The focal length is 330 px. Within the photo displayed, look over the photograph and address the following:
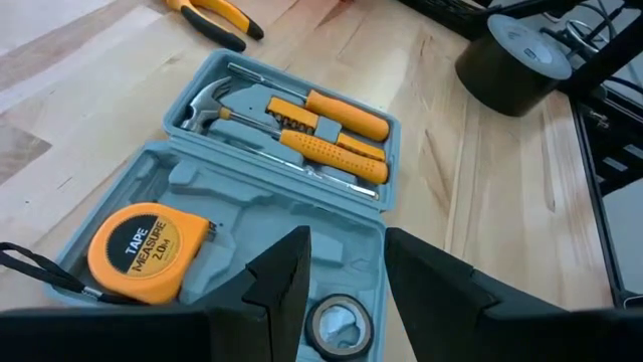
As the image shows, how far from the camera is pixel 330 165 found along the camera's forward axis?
11.68 inches

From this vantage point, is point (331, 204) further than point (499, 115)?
No

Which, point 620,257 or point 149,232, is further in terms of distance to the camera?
point 620,257

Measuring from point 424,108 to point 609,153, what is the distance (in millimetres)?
464

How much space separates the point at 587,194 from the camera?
431mm

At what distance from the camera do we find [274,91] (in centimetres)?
31.8

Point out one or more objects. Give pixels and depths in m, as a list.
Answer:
- tape measure (149, 250): 0.197 m
- hammer (206, 101): 0.280 m

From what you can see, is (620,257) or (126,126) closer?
(126,126)

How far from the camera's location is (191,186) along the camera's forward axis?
23.5 cm

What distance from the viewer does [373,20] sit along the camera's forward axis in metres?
0.50

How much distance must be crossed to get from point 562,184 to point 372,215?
31.6cm

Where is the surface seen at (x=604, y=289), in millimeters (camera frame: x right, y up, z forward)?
(299, -112, 344)

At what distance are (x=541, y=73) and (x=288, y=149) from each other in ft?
1.18

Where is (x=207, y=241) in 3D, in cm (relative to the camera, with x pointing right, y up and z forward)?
(-8.0, -3.9, 22.1)

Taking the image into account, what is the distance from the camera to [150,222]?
0.21 m

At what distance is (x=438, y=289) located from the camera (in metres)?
0.07

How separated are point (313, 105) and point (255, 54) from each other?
109 mm

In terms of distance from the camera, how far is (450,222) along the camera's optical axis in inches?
12.87
